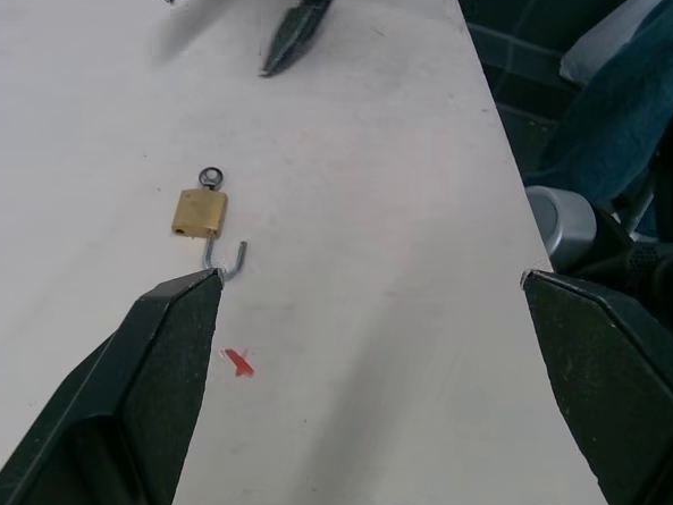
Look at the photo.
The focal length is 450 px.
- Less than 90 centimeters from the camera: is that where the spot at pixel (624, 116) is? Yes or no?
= yes
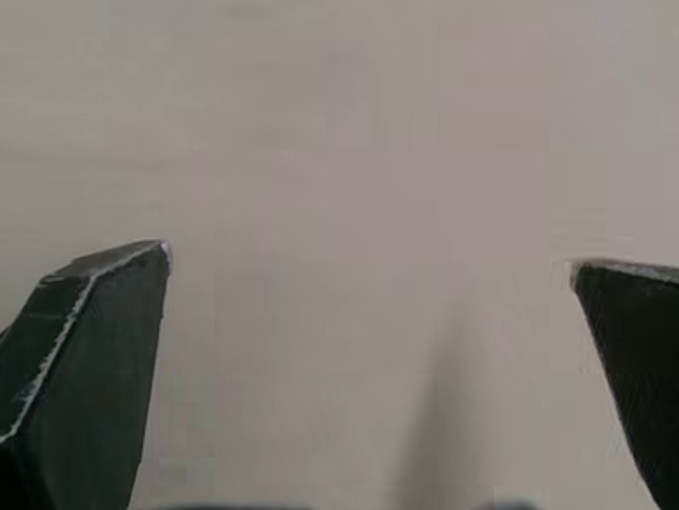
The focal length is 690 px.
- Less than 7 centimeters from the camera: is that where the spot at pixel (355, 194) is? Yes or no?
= no
